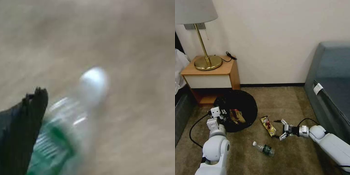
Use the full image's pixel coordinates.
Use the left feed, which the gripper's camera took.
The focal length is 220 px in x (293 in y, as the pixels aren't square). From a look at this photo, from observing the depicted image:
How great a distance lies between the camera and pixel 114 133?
312mm

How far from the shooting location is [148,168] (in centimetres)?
28.8

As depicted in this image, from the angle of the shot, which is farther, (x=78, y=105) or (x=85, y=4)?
(x=85, y=4)

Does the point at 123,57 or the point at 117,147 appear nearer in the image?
the point at 117,147

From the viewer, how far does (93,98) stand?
32.1 cm

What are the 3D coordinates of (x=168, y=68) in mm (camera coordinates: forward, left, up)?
(406, -153, 27)

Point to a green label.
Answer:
(53, 152)

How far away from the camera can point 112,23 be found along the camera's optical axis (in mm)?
451

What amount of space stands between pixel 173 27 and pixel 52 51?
269mm

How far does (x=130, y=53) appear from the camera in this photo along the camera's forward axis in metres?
0.41

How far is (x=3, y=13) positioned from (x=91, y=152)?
246mm

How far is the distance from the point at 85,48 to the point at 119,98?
0.10 m

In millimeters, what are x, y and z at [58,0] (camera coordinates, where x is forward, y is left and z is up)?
(459, 53, 128)

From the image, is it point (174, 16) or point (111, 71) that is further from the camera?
point (174, 16)

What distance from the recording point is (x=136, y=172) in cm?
28.2

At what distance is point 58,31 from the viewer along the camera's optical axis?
413 millimetres

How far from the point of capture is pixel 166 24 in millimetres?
478

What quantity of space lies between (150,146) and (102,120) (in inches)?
2.88
